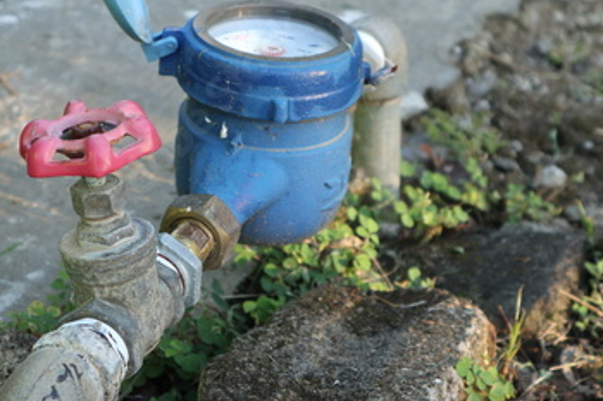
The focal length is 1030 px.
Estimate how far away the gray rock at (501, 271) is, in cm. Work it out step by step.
Endpoints: (417, 257), (584, 257)
Physical span ≈ 31.8 cm
Apparent span = 584 − 417 = 167 px
Depth = focal length × physical span / apparent span = 1030 × 31.8 / 167 = 196.1 cm
